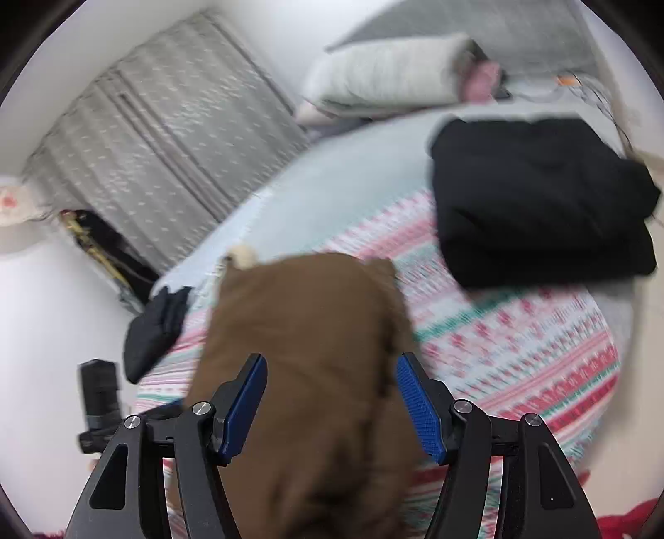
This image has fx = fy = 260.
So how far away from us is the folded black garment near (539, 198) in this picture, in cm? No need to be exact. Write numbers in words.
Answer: Seventeen centimetres.
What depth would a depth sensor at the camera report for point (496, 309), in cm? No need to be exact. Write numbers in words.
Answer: Twenty-three centimetres.
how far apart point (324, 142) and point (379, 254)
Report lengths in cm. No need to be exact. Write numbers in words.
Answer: One hundred forty-two centimetres.
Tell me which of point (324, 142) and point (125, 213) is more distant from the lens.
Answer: Point (125, 213).
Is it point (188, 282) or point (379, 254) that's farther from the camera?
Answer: Point (188, 282).
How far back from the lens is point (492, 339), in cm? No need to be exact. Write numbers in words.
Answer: Twenty-one centimetres.
